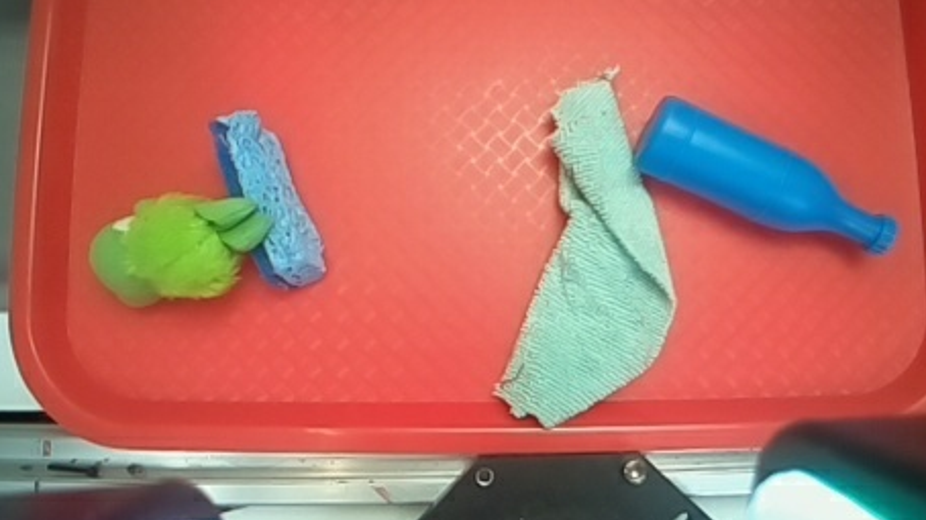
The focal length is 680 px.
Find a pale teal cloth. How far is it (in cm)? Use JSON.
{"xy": [598, 264], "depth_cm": 27.7}
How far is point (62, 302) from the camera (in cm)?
28.2
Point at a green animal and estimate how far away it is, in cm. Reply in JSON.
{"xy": [180, 251], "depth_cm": 24.6}
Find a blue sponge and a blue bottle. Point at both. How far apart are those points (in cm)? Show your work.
Blue sponge: pixel (268, 198), depth ≈ 25.9 cm
Blue bottle: pixel (761, 178), depth ≈ 26.8 cm
Difference across the image ≈ 19.5 cm
Depth difference = 26.8 - 25.9 = 0.9 cm
Total distance = √(difference across the image² + depth difference²) = √(19.5² + 0.9²) = 19.5 cm
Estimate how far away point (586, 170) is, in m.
0.278
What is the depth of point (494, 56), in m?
0.294
